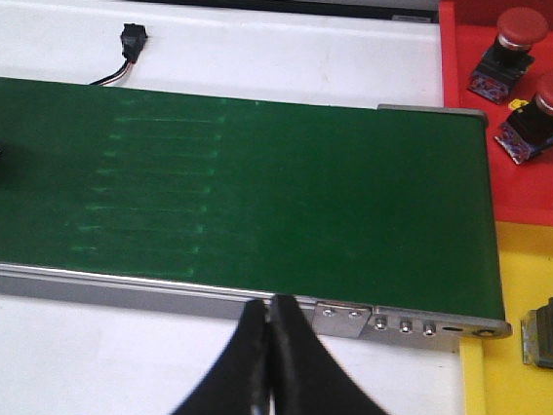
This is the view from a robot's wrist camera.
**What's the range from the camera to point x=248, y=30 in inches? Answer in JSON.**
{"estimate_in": 19.5}

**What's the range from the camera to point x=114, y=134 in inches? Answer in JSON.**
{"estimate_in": 13.7}

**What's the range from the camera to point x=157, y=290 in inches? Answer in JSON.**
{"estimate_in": 11.9}

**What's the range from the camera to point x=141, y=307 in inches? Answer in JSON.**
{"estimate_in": 13.8}

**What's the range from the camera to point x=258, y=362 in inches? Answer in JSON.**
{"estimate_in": 3.3}

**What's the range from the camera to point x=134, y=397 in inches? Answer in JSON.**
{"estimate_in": 13.0}

